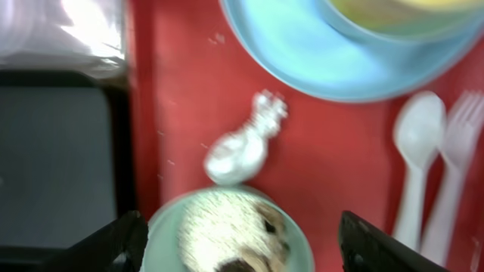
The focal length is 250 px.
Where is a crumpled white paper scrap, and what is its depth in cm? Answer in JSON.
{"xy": [242, 143], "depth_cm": 18.0}
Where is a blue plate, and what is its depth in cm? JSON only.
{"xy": [341, 52], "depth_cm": 18.1}
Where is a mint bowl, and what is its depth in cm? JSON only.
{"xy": [230, 236], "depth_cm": 20.2}
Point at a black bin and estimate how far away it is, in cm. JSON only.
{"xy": [61, 166], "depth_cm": 21.4}
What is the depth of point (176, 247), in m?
0.209
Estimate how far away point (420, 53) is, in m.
0.174
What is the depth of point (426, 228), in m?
0.199
